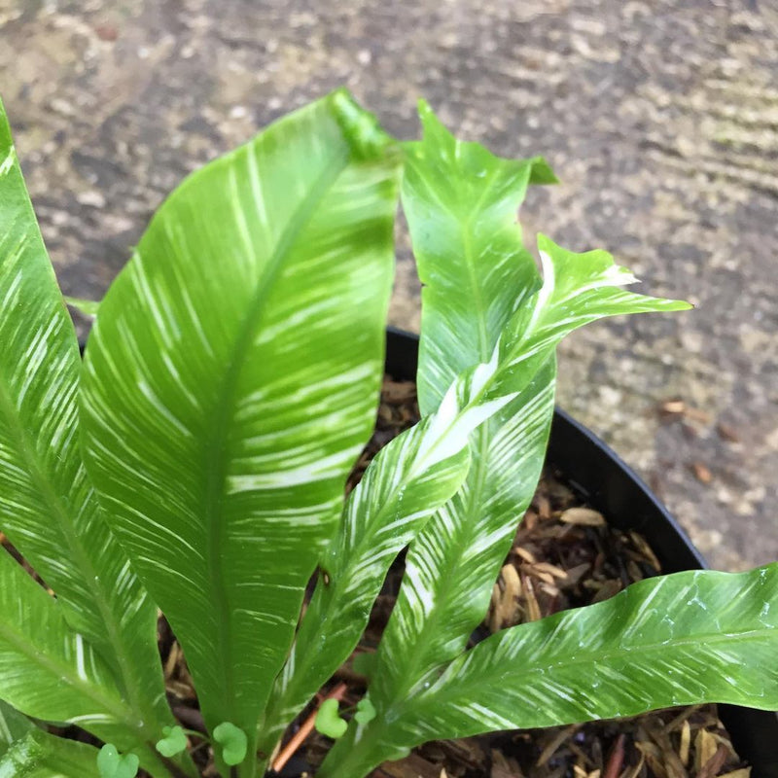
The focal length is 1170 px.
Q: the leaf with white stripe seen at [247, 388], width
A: 0.066 m
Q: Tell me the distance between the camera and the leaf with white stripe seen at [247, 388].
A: 0.262 m
